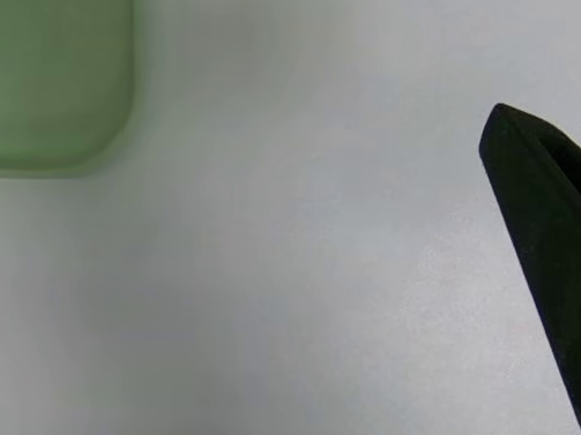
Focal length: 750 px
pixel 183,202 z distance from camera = 279 mm.
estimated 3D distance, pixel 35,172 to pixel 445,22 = 157 mm.
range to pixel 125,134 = 274 mm.
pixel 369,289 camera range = 284 mm.
